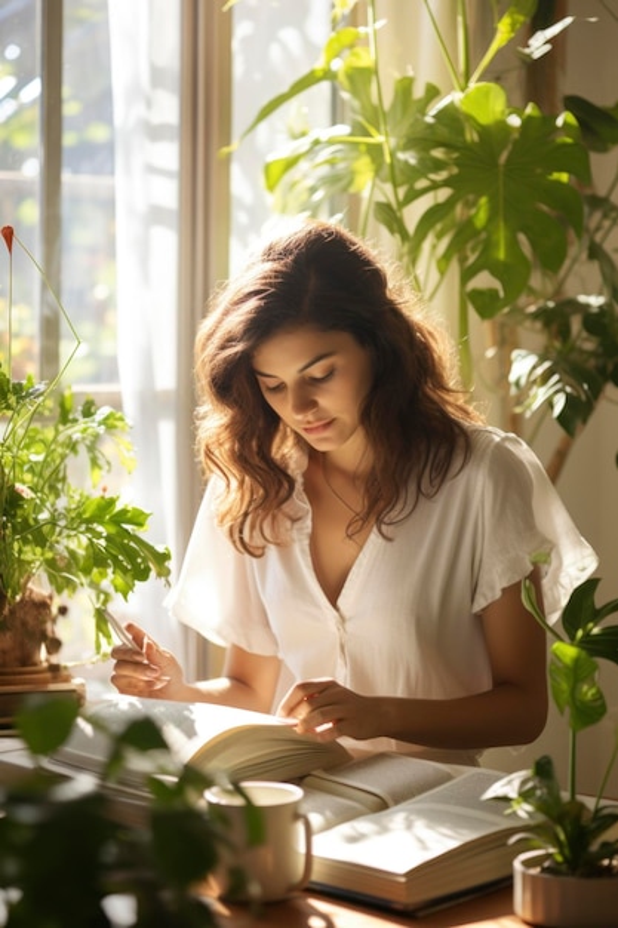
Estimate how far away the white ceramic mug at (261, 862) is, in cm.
111.8
